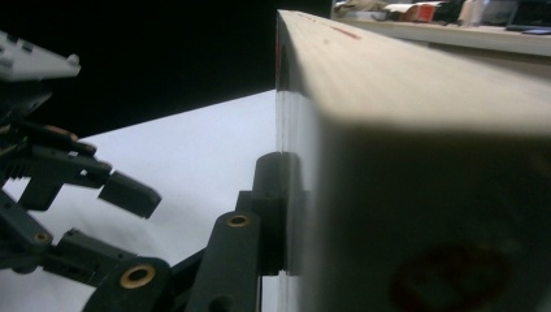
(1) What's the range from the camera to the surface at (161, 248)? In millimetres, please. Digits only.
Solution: 226
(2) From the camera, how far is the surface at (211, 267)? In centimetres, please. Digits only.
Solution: 6.1
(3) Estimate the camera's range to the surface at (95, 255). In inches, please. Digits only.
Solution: 5.7
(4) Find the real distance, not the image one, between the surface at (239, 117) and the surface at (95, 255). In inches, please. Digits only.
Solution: 13.6
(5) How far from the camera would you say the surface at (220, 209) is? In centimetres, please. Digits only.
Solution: 26.9
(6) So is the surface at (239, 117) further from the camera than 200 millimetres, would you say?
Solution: yes
